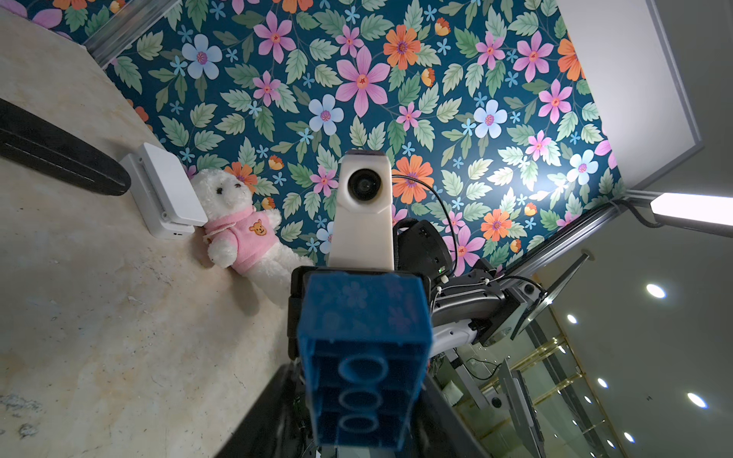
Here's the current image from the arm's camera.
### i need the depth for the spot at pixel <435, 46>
About 615 millimetres

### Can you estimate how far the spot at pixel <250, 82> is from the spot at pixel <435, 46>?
About 454 millimetres

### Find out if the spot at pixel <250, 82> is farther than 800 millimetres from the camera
No

